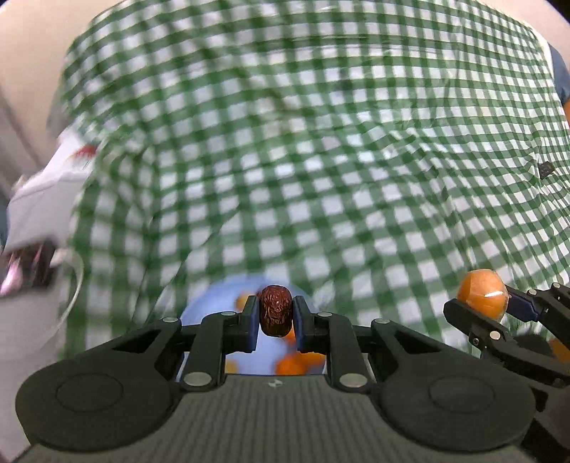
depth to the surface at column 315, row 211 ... 18 inches.
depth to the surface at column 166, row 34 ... 15 inches.
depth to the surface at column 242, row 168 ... 21 inches.
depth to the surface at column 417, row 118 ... 22 inches.
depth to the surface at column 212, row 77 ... 19 inches.
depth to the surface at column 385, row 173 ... 20 inches.
